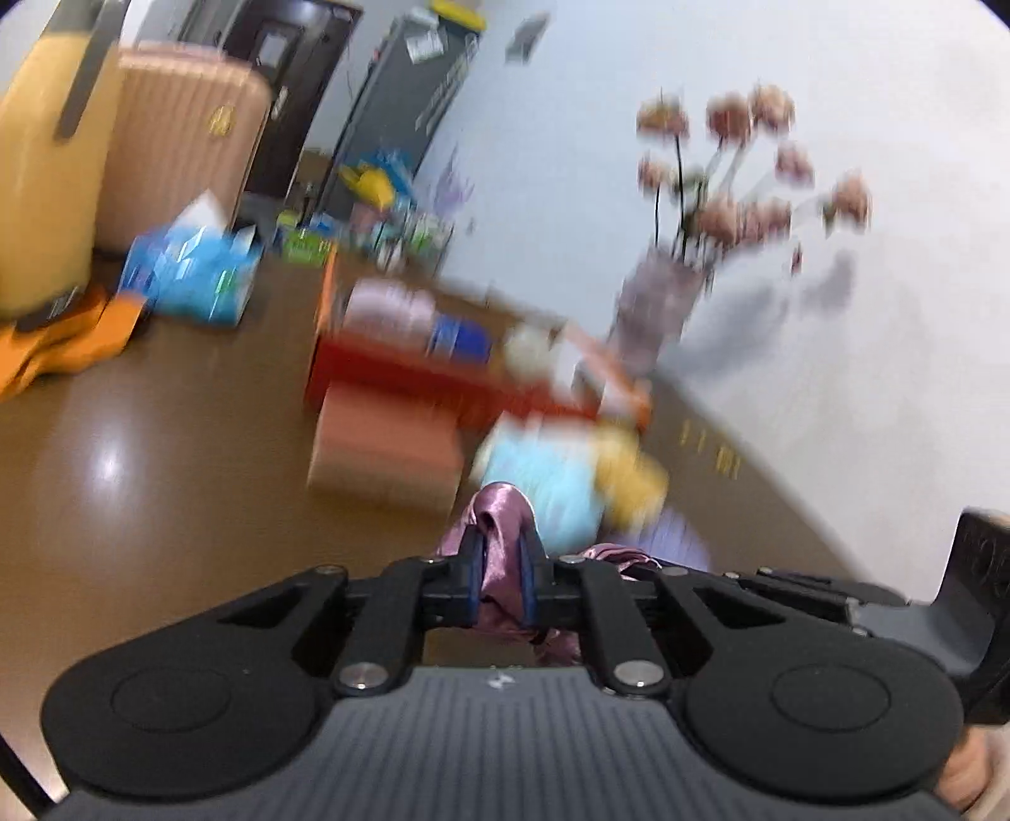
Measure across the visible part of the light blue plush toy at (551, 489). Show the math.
Physical span ≈ 9.7 cm
Endpoints: (501, 437), (595, 536)
Span in the image = √((595 - 501)² + (536 - 437)²) = 137 px
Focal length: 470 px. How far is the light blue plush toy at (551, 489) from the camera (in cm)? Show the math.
Distance from the camera = focal length · physical span / span in the image = 470 · 9.7 / 137 = 33.3 cm
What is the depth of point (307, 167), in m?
3.50
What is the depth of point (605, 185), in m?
1.24
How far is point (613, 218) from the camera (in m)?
1.20
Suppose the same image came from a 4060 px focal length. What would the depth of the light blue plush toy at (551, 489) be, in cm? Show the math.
Distance from the camera = focal length · physical span / span in the image = 4060 · 9.7 / 137 = 287.5 cm
